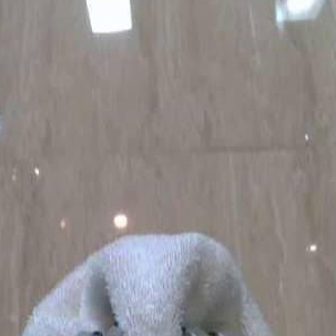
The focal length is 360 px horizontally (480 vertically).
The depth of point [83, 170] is 17.2 in.
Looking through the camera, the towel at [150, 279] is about 6.9 in away.
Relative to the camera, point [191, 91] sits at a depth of 18.8 in.
